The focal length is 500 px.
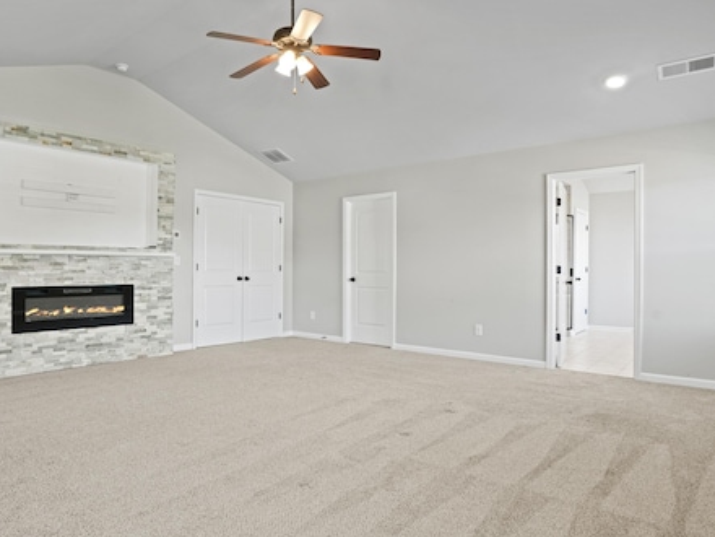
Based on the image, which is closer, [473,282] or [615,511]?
[615,511]

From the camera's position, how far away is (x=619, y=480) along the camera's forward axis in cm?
268

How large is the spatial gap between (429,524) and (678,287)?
3956 mm

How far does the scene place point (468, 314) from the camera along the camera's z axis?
6235 millimetres

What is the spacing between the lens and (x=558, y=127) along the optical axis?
5.32 m

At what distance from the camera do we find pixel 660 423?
146 inches

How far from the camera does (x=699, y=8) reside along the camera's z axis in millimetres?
3575

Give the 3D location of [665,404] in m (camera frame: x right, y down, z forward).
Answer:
(2.47, 1.09, 4.23)

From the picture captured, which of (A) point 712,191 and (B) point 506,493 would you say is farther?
(A) point 712,191

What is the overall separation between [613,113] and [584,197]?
435 centimetres

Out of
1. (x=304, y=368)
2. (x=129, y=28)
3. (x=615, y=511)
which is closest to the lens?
(x=615, y=511)

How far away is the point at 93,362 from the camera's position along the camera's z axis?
5.43 metres

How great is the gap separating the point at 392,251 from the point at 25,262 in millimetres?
4377

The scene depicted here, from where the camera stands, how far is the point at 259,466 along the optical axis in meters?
2.71

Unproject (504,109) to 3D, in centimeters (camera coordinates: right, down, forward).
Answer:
(147, -160, 516)

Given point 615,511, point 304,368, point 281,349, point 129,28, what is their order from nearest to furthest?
1. point 615,511
2. point 129,28
3. point 304,368
4. point 281,349

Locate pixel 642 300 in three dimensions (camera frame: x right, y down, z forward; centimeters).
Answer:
(274, 31, 506)

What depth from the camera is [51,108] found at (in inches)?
202

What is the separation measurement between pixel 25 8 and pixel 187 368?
352 cm

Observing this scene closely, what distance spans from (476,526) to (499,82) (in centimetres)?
391

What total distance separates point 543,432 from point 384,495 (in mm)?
1513

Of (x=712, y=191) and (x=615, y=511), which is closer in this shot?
(x=615, y=511)

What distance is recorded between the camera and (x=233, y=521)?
6.94 ft
